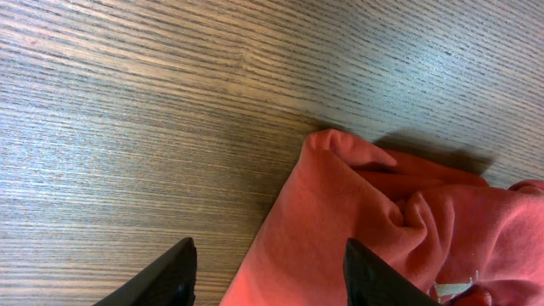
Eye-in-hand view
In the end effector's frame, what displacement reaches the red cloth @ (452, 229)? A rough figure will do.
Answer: right 4 inches; down 1 inch; forward 2 inches
